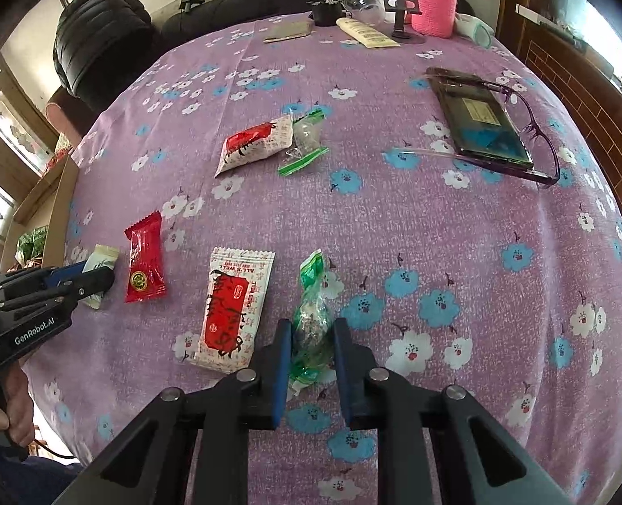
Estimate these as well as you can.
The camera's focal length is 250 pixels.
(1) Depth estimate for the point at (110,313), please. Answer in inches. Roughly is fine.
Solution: I'd estimate 6 inches.
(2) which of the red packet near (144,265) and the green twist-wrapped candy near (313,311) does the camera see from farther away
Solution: The red packet is the more distant one.
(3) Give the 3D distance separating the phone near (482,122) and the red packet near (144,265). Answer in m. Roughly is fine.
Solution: It's about 0.29 metres.
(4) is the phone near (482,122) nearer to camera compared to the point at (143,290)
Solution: No
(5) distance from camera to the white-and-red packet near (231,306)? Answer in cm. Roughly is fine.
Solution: 13 centimetres.
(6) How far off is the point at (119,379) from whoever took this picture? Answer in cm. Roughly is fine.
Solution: 12 centimetres, roughly.
